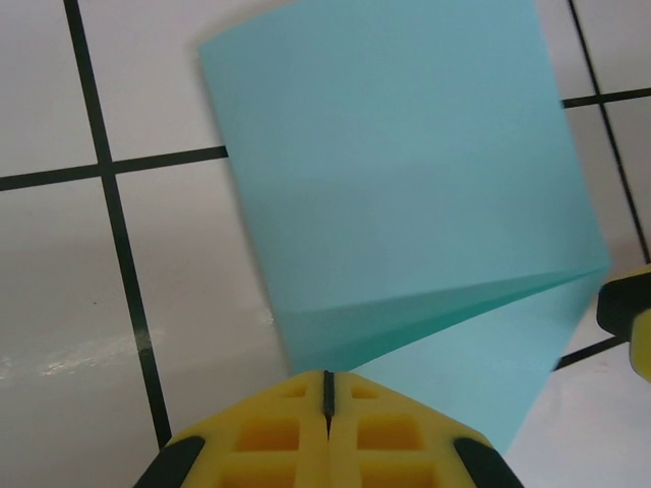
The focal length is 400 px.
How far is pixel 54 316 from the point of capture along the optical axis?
4.30 inches

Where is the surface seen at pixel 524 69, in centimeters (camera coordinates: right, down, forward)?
(8.3, -7.3, 16.5)

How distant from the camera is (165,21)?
128mm

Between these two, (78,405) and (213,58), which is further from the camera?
(213,58)

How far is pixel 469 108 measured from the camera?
0.155 meters

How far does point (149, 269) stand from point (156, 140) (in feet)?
0.130

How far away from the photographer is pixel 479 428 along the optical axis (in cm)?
13.8

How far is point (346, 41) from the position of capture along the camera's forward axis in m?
0.144

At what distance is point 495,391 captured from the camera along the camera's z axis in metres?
0.141

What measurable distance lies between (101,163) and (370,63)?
97 millimetres

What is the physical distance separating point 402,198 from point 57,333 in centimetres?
11.4

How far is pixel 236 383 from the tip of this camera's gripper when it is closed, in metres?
0.039

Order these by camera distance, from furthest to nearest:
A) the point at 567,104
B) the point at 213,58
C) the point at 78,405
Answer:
the point at 567,104 → the point at 213,58 → the point at 78,405

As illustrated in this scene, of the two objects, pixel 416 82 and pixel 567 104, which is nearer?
pixel 416 82

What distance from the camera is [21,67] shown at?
115 mm

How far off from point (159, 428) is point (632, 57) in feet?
0.812

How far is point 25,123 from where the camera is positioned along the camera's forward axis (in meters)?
0.114

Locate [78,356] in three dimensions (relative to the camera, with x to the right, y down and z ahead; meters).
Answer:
(-0.067, 0.030, 0.110)

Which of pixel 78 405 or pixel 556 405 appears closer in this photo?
pixel 78 405

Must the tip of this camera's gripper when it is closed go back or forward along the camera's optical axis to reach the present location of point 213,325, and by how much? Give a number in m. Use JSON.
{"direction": "forward", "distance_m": 0.027}

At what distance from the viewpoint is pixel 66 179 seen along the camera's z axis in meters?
0.115

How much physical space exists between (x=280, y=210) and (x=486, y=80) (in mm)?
100

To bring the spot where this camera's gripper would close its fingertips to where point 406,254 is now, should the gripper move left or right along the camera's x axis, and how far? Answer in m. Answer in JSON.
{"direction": "right", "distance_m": 0.027}

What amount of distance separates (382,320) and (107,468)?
9.0 cm

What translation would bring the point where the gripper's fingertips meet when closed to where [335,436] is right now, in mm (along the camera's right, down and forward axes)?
(0, -4, -29)

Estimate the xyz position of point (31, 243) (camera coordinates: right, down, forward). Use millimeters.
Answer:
(-81, -1, 110)

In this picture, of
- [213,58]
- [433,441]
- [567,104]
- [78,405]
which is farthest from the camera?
[567,104]
